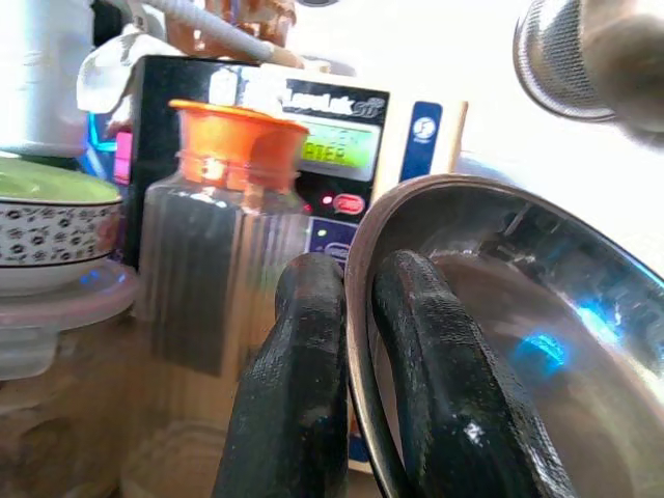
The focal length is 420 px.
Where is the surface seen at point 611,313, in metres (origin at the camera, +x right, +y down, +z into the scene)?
(0.125, 0.029, 0.186)

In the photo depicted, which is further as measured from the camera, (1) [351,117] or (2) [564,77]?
(2) [564,77]

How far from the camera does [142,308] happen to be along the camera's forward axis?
234 mm

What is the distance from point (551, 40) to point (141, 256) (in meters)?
0.389

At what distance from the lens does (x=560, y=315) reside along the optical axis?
18.7 centimetres

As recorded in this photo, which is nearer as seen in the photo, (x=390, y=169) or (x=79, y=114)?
(x=390, y=169)

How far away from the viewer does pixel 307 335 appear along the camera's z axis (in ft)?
0.217

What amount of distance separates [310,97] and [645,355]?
224 millimetres

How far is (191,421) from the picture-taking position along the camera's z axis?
0.815 feet

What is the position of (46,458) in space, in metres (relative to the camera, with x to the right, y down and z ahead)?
(-0.136, 0.099, 0.195)

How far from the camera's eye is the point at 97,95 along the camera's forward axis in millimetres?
323

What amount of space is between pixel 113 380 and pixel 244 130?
149 mm

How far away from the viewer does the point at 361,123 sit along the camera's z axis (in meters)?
0.260

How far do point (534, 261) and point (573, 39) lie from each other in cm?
27.9

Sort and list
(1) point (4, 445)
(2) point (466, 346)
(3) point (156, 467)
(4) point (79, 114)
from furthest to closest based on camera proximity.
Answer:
(4) point (79, 114) → (3) point (156, 467) → (1) point (4, 445) → (2) point (466, 346)

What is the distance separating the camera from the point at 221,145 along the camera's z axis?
0.685 feet

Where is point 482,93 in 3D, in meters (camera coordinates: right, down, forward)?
(0.152, -0.158, 0.421)

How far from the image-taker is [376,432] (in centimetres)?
7.0

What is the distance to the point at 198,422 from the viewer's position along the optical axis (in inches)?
9.81

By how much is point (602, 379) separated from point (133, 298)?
235mm

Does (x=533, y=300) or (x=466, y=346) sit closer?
(x=466, y=346)

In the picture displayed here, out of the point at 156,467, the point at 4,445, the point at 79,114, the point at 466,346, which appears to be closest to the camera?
the point at 466,346

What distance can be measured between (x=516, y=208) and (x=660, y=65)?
0.747 ft
